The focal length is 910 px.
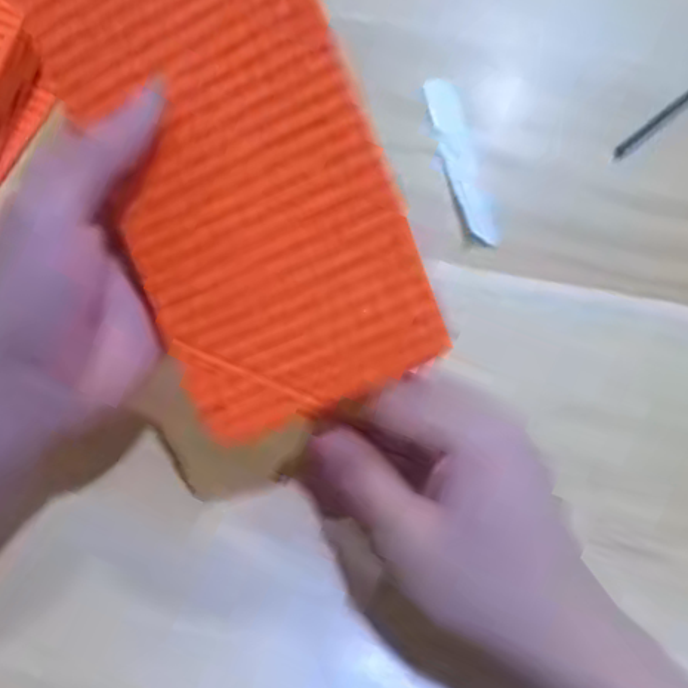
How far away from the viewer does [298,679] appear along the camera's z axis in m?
0.391

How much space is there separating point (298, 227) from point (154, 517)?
0.147 m

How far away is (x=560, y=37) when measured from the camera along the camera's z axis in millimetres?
654

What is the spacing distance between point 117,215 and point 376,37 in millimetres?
397

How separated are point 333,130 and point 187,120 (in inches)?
2.05

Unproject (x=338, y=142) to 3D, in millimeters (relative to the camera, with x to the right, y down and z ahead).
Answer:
(-4, -70, 336)

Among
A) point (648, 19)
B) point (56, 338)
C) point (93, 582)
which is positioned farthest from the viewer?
point (648, 19)

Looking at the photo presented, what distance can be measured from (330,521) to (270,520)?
0.031 metres

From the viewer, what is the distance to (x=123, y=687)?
37.4 centimetres

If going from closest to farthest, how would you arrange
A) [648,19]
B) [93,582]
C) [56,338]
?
[56,338] → [93,582] → [648,19]

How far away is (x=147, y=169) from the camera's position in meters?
0.334

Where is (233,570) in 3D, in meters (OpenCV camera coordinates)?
(-0.051, 0.103, 0.401)

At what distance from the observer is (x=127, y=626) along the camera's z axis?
1.252 feet

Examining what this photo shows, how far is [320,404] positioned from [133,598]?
12.8 cm

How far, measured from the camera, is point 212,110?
0.335 metres

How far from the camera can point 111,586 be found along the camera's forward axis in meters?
0.383

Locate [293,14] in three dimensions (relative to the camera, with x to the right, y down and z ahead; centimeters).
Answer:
(-1.9, -11.1, 33.1)

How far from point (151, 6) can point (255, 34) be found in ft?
0.126

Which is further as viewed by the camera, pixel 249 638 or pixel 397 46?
pixel 397 46

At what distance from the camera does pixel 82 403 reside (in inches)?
13.45

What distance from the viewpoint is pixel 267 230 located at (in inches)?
13.40

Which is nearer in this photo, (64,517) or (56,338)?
(56,338)

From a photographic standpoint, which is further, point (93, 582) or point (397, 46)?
point (397, 46)
